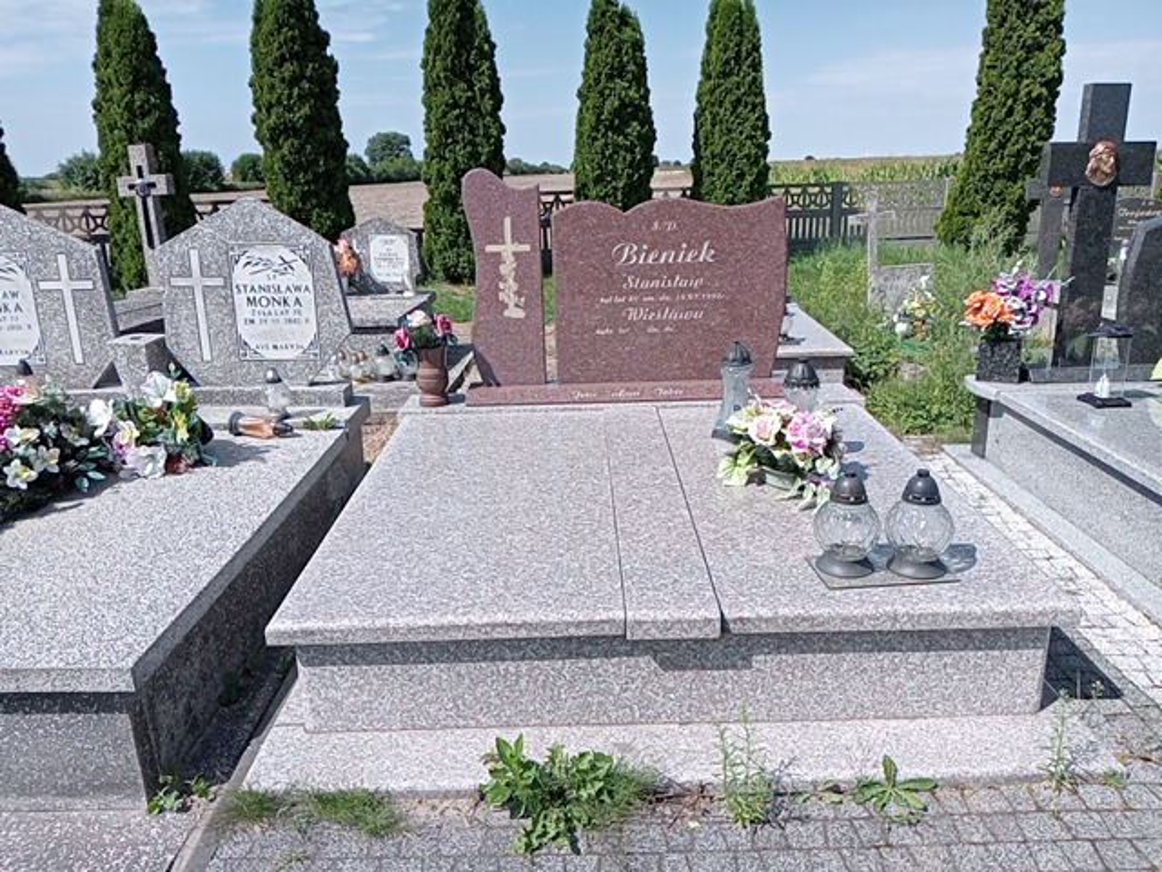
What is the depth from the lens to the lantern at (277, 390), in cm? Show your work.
Edges: (274, 367), (276, 416)
Real size parallel to the image plane: about 19.8 cm
Apparent size = sqrt((276 - 274)^2 + (416 - 367)^2) = 49 px
Focal length: about 940 px
Depth = focal length * real size / apparent size = 940 * 19.8 / 49 = 379.8 cm
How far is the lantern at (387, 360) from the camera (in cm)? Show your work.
Edges: (380, 343), (388, 381)
Real size parallel to the image plane: about 24.2 cm
Apparent size = sqrt((388 - 380)^2 + (381 - 343)^2) = 39 px
Depth = focal length * real size / apparent size = 940 * 24.2 / 39 = 583.3 cm
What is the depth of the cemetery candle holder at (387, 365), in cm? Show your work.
Edges: (380, 343), (388, 381)
Real size parallel to the image plane: about 24.2 cm
Apparent size = sqrt((388 - 380)^2 + (381 - 343)^2) = 39 px
Depth = focal length * real size / apparent size = 940 * 24.2 / 39 = 583.3 cm
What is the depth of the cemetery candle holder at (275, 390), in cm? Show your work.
Edges: (274, 367), (276, 416)
Real size parallel to the image plane: about 19.8 cm
Apparent size = sqrt((276 - 274)^2 + (416 - 367)^2) = 49 px
Depth = focal length * real size / apparent size = 940 * 19.8 / 49 = 379.8 cm
